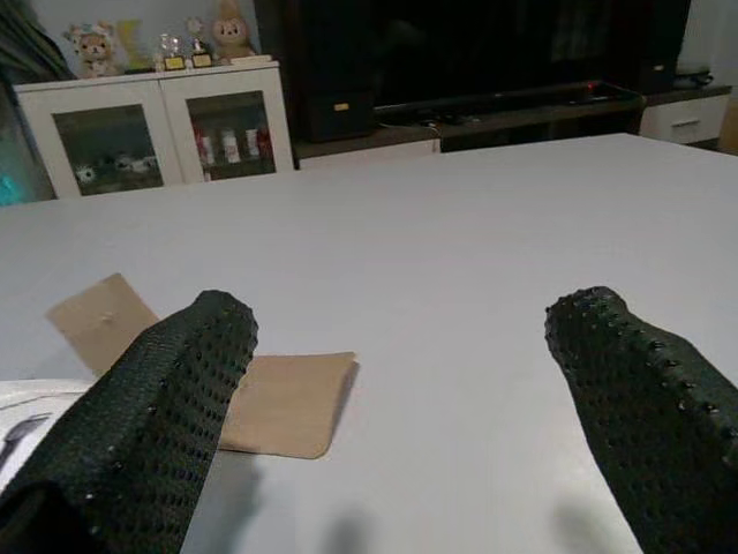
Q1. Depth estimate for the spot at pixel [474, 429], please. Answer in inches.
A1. 7.8

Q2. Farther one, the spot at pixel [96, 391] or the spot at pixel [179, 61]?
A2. spot at pixel [179, 61]

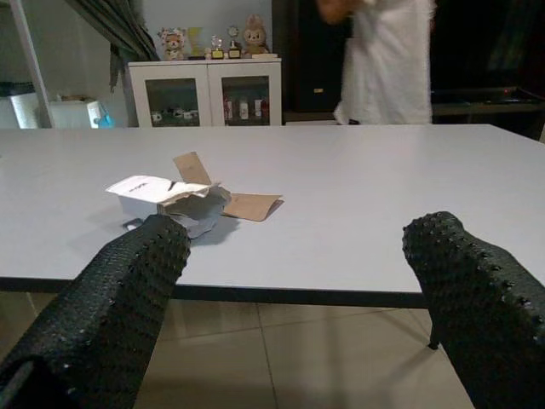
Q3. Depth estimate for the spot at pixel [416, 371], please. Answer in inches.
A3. 36.8

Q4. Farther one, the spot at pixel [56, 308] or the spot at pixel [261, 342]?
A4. spot at pixel [261, 342]

